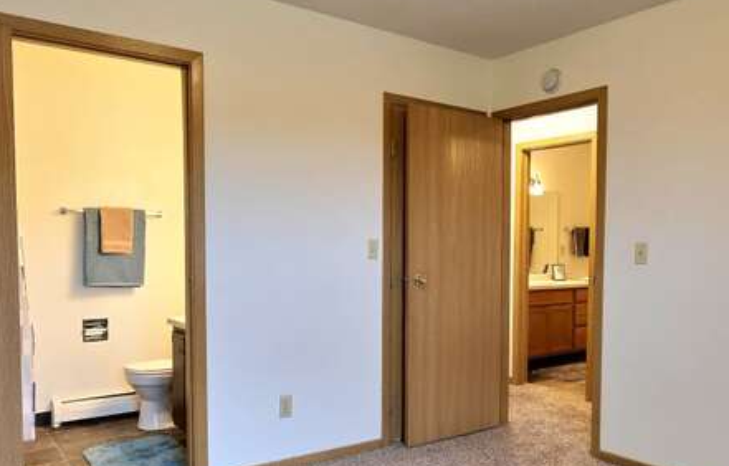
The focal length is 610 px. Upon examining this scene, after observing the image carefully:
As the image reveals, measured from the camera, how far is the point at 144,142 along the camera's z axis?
4.46m

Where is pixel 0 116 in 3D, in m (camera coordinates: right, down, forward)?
(-1.33, -0.42, 2.44)

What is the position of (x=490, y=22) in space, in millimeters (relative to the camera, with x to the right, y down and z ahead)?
(674, -1115, 3281)

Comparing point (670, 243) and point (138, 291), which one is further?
point (138, 291)

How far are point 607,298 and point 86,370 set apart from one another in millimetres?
3382

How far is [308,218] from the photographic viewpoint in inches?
126

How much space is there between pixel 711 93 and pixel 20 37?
9.63 feet

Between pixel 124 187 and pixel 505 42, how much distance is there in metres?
2.69

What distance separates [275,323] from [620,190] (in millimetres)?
1902

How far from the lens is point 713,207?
2690mm

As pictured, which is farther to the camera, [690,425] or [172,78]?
[172,78]

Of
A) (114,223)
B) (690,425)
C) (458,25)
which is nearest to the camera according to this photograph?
(690,425)

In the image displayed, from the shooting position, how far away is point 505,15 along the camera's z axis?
10.4 feet

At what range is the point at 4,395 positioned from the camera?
2.41 m

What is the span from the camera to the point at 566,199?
6.38 metres

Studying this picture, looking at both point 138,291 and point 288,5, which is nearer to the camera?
point 288,5

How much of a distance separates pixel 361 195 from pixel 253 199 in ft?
2.04

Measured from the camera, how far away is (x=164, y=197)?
14.8ft

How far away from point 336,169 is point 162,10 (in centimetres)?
107

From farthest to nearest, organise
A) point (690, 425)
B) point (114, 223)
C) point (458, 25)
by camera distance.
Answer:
point (114, 223) > point (458, 25) > point (690, 425)

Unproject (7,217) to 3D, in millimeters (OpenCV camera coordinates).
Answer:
(-1319, -51, 2427)

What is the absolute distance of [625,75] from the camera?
3.11 metres

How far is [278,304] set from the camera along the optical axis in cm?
312
